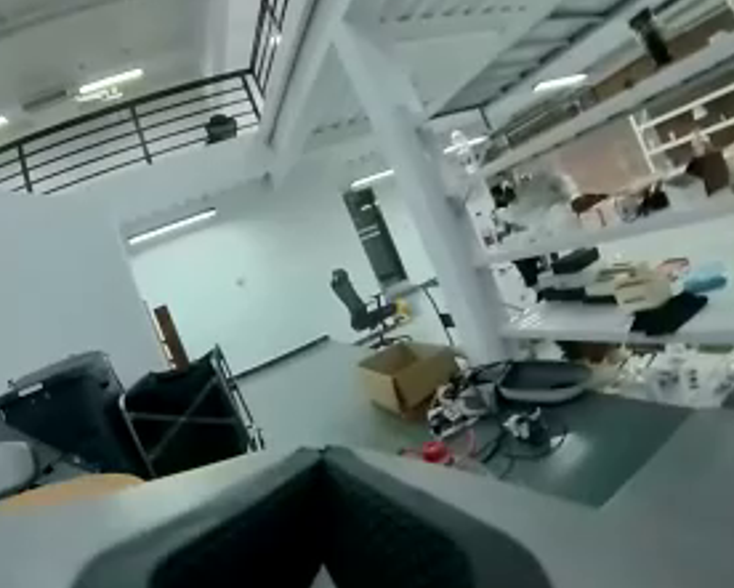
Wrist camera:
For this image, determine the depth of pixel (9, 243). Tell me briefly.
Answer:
1.96 meters or so.
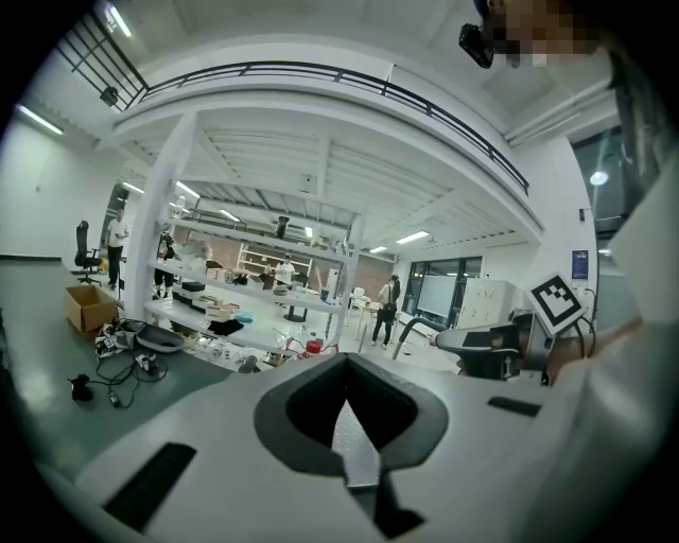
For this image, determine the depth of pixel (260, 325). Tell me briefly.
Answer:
1.50 meters or so.
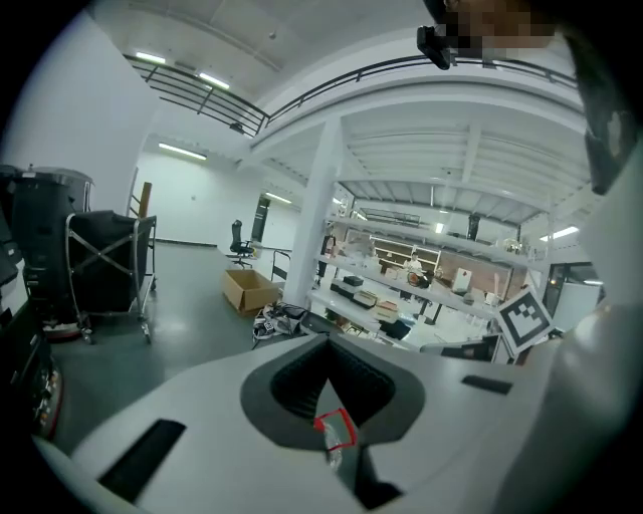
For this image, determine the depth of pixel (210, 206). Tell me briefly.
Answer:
3.49 meters or so.
